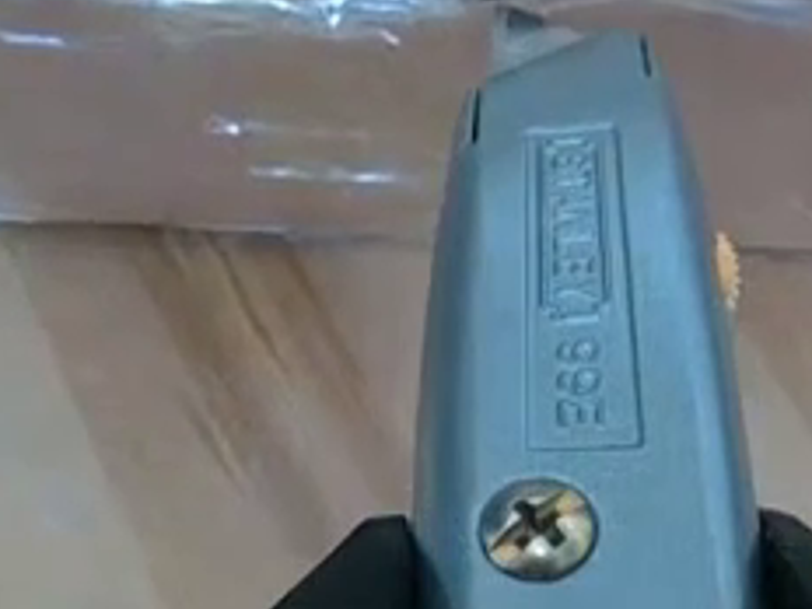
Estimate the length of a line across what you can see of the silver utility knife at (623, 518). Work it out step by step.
Physical size ≈ 2.8 cm
Opposite edges: (418, 518), (757, 518)
Size in pixels = 757 - 418 = 339 px
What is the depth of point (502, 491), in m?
0.096
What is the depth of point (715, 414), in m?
0.099
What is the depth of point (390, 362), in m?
0.244
